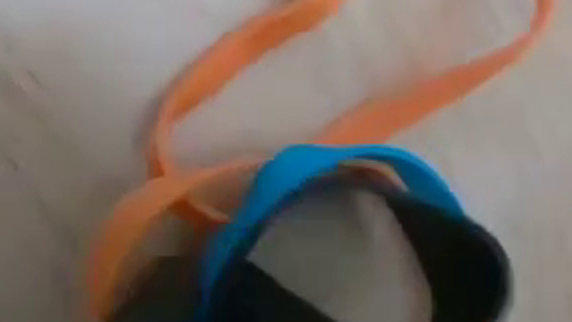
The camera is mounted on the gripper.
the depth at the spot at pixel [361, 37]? Approximately 11.4 centimetres.
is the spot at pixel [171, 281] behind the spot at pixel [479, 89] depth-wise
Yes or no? No.
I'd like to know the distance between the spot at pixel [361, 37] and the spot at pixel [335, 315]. Approximately 4.8 centimetres.
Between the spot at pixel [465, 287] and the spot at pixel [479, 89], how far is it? Approximately 3.5 centimetres.
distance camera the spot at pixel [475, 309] Approximately 12.2 centimetres.
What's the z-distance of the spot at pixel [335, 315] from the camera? Approximately 11.7 centimetres.
